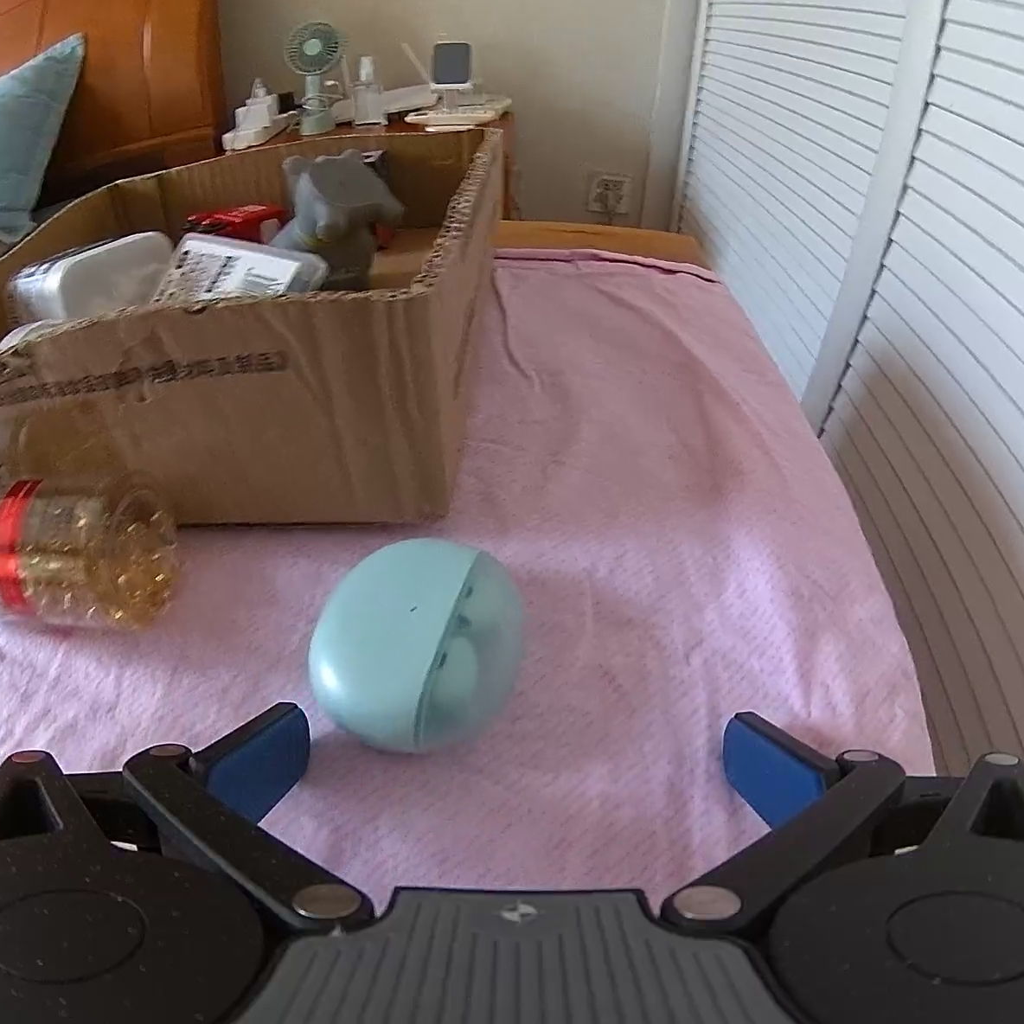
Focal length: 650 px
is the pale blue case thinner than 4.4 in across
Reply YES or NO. YES
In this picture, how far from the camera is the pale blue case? about 5.5 in
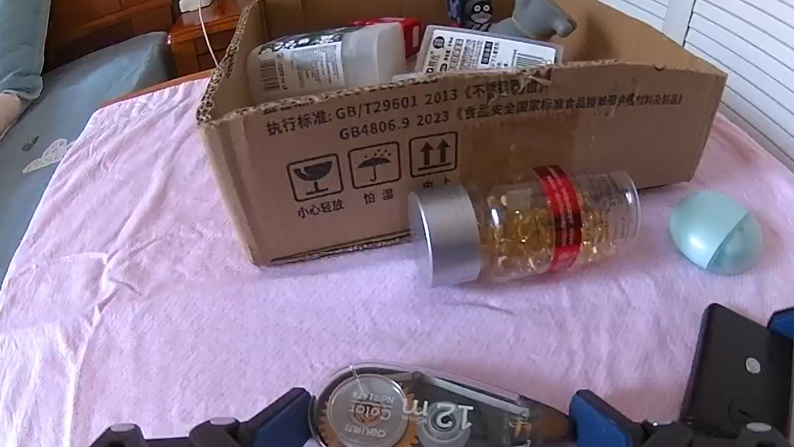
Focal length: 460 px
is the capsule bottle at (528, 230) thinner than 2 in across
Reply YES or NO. YES
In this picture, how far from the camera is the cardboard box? about 6.6 in
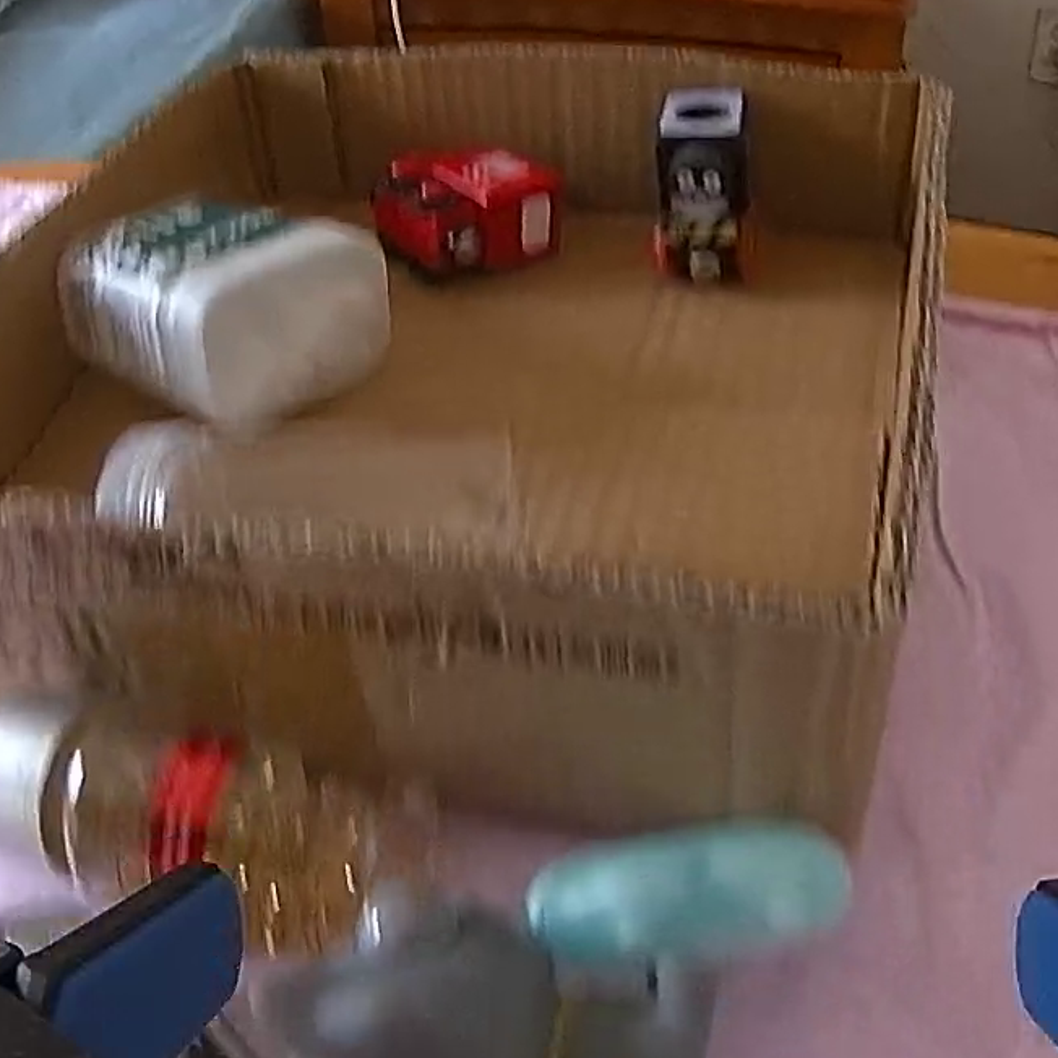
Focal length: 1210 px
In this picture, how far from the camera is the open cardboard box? about 8.2 in
